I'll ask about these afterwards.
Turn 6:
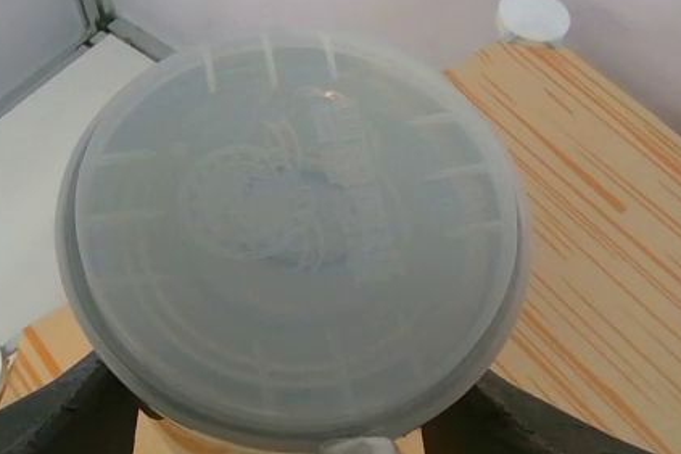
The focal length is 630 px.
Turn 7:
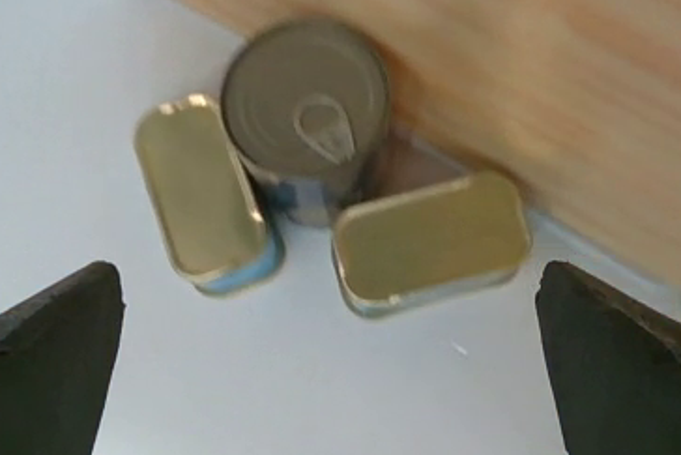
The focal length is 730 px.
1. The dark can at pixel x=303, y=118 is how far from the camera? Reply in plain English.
12.5 in or so.
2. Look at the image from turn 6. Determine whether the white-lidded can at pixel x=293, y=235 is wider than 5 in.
No.
